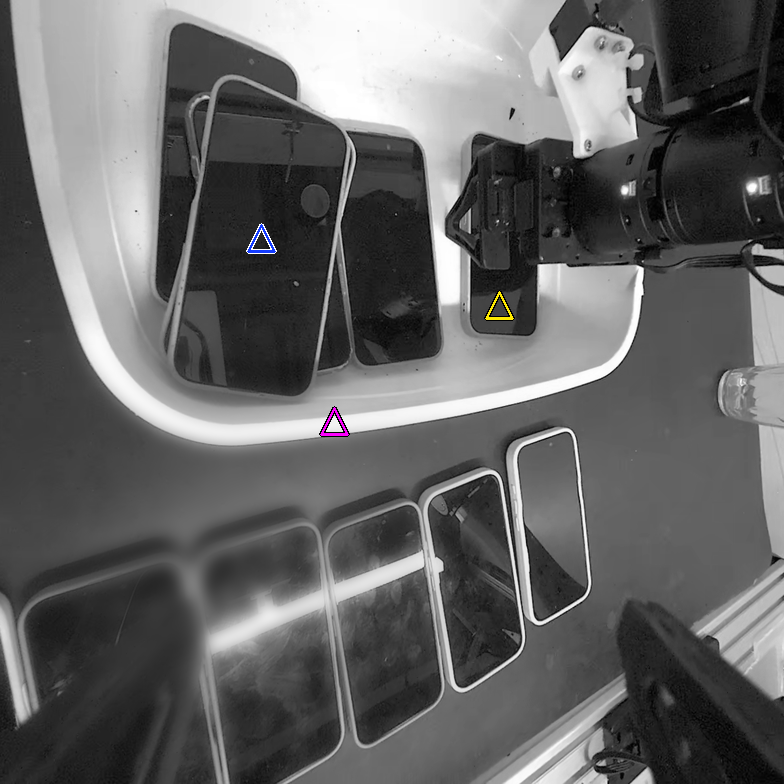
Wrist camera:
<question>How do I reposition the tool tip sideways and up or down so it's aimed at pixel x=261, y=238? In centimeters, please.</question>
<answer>7.6 cm to the left; 4.8 cm up</answer>
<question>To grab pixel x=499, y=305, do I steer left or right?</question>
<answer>Right</answer>
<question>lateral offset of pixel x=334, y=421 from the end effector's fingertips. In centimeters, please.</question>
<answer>3.8 cm to the left</answer>
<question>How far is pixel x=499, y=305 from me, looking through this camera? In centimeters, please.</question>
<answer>35.0 cm</answer>
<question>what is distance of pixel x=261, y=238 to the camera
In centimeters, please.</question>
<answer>22.0 cm</answer>
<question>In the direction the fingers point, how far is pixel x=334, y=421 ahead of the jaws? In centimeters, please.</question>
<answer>11.7 cm</answer>
